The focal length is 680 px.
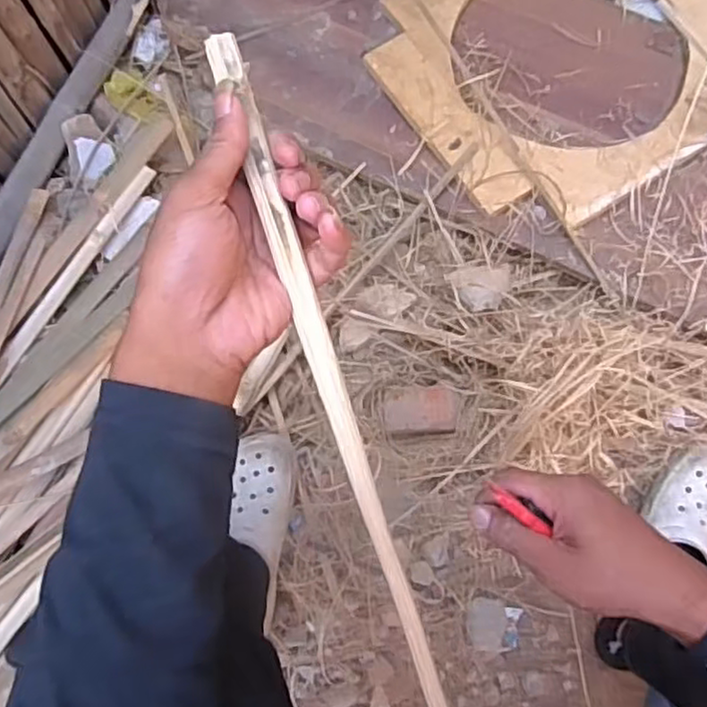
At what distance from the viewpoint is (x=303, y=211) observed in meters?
0.328

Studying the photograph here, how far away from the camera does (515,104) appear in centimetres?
92.7

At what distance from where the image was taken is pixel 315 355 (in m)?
0.339

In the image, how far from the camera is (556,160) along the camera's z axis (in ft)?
2.928

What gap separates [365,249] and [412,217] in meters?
0.075

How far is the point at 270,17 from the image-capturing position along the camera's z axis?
3.279ft

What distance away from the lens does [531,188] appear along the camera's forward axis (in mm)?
873

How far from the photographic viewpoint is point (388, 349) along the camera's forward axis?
873 mm

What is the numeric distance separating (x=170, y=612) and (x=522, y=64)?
0.896m

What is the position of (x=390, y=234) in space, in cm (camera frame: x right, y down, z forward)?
(4.9, -16.2, 91.4)

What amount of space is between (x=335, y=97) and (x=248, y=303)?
722 mm

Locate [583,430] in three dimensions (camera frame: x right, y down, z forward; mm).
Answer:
(258, 86, 766)

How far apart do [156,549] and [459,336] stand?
1.943 feet

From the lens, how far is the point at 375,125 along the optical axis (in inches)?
36.82

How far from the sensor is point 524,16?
3.239 ft

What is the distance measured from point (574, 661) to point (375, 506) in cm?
58.8

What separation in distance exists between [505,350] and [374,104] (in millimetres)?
403

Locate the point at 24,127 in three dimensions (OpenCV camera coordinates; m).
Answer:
(-0.448, -0.309, 0.916)
